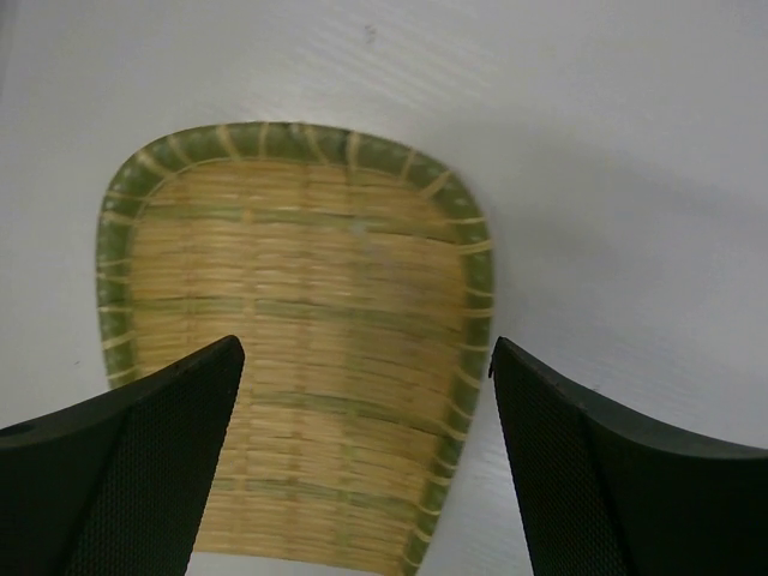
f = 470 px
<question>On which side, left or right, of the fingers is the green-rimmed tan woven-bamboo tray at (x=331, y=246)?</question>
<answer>left</answer>
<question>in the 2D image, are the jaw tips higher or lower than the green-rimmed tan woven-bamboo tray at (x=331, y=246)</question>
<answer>lower</answer>
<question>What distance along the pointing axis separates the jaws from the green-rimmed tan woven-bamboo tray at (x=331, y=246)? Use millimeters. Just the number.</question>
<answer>66</answer>
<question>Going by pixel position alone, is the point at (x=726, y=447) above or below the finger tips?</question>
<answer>below</answer>
